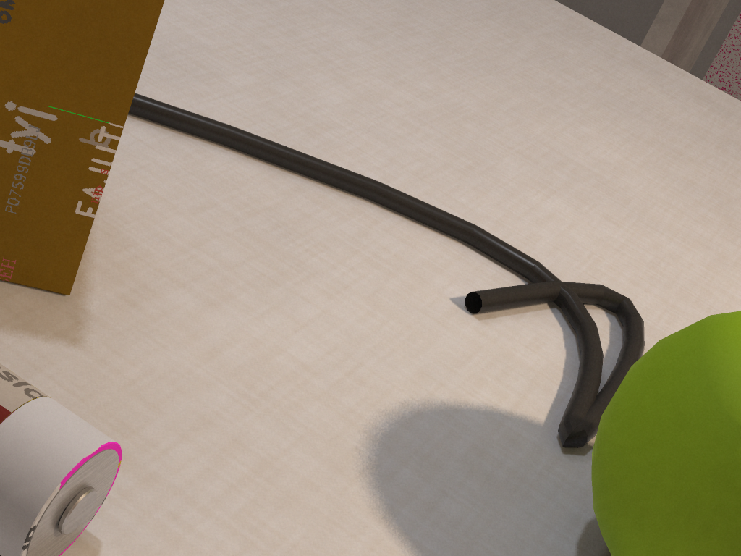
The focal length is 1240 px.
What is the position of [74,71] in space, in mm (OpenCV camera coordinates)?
(-61, -42, 254)

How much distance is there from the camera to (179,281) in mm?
307

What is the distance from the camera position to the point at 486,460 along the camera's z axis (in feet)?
0.964

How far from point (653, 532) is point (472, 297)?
123 millimetres

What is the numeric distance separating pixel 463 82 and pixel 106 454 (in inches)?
13.29

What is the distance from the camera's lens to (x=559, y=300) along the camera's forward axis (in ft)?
1.225

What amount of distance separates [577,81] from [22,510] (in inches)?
17.03

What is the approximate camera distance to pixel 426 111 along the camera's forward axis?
0.472 metres

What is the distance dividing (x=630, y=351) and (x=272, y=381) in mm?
119

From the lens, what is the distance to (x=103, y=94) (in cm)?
25.8

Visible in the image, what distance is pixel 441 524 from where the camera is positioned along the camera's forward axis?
10.51 inches

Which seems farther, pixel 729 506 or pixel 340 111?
pixel 340 111

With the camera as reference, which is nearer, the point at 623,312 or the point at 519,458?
the point at 519,458

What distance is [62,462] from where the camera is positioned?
0.661 feet

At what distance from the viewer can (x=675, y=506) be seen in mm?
238

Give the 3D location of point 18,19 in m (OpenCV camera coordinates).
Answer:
(-0.070, -0.051, 0.246)

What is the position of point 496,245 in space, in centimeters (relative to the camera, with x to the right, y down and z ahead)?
(3.9, -1.0, 38.3)

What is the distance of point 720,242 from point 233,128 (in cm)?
20.3

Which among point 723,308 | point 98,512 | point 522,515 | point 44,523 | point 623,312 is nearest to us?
point 44,523

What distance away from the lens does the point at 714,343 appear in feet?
0.820

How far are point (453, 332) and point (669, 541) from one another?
0.365 feet

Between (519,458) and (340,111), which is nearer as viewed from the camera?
(519,458)

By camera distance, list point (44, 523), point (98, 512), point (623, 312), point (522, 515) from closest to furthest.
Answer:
point (44, 523) → point (98, 512) → point (522, 515) → point (623, 312)
